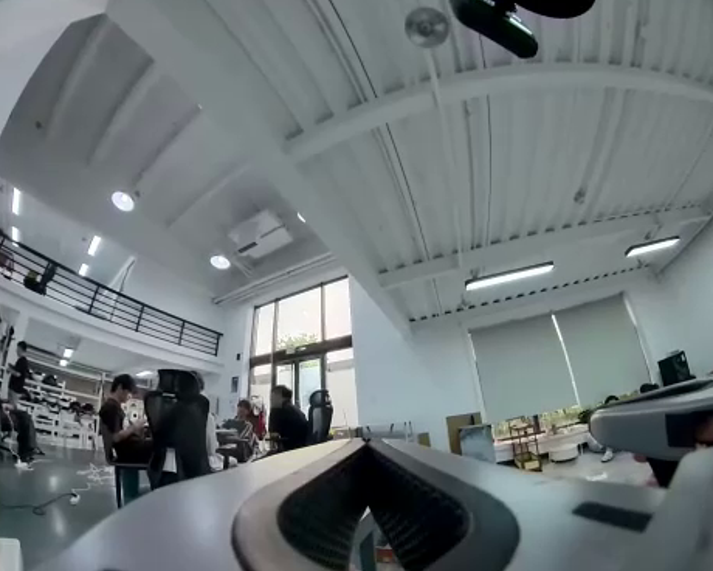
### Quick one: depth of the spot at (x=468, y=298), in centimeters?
380.2 cm or so.

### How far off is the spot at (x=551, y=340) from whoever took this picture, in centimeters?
Roughly 345.7 cm.

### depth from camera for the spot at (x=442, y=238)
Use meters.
Approximately 2.505 m.

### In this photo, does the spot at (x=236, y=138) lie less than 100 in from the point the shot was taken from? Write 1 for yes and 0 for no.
1

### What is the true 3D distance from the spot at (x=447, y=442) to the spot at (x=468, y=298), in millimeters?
Around 2536 mm, point to point.

